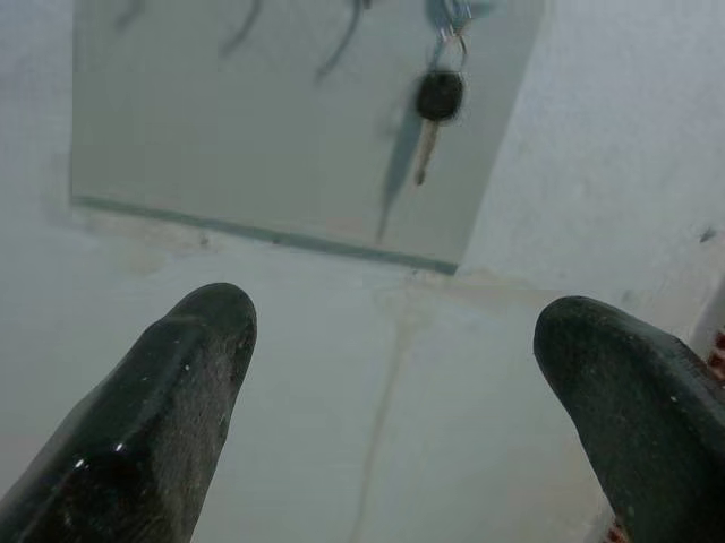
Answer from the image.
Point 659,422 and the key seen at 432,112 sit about 29.2 centimetres from each other.
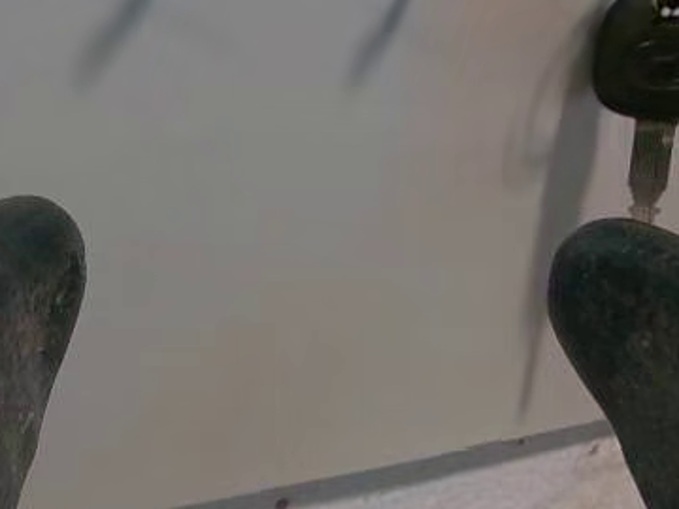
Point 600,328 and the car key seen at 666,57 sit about 13.7 centimetres from each other.
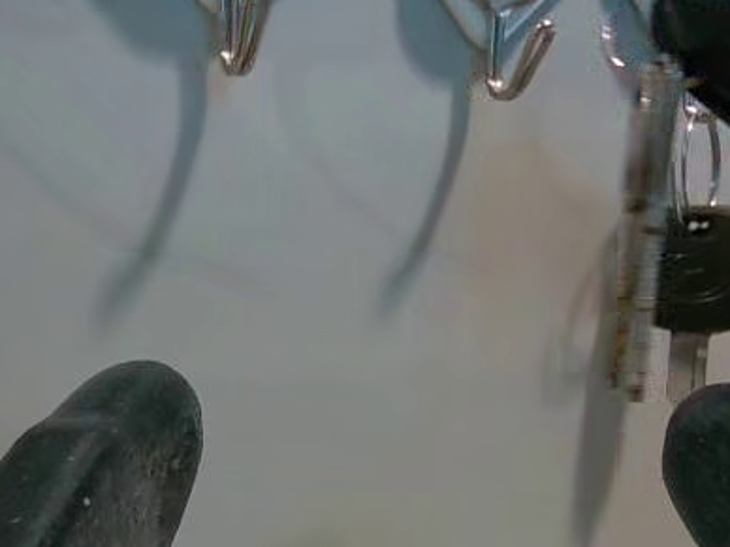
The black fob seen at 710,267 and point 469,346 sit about 7.4 centimetres from each other.
